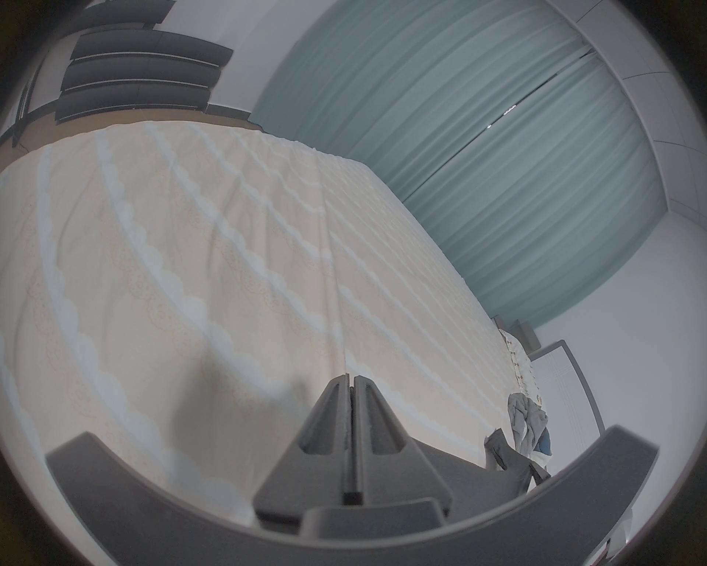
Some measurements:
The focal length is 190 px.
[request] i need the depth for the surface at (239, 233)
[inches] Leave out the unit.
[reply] 6.8
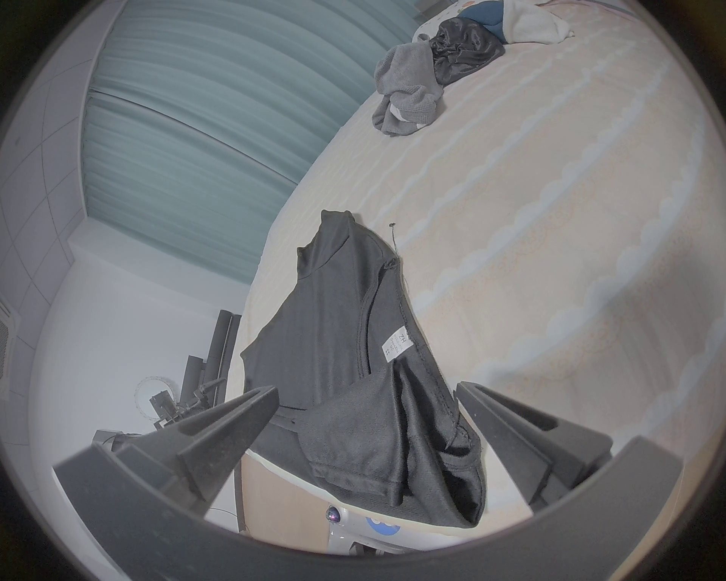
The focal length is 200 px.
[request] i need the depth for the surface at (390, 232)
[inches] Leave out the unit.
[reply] 9.2
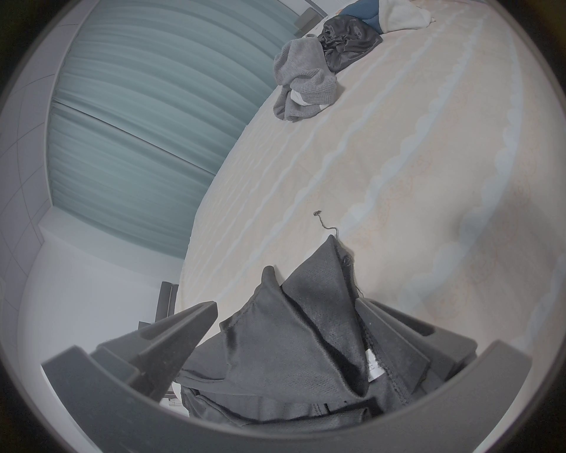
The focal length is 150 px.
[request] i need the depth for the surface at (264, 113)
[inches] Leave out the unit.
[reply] 26.4
